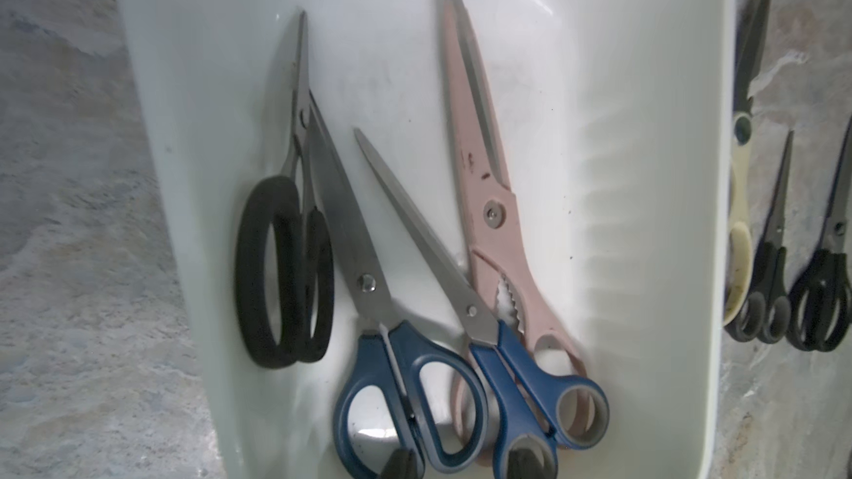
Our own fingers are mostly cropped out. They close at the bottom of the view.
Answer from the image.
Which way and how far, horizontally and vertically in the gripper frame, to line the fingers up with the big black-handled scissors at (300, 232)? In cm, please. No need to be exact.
The sideways and vertical offset from the gripper's axis to the big black-handled scissors at (300, 232) is 5 cm left and 5 cm up.
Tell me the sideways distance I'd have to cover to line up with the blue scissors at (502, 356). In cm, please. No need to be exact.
2 cm right.
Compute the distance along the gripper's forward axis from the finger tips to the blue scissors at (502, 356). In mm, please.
Looks like 57 mm.
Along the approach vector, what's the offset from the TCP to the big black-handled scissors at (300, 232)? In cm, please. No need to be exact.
3 cm.
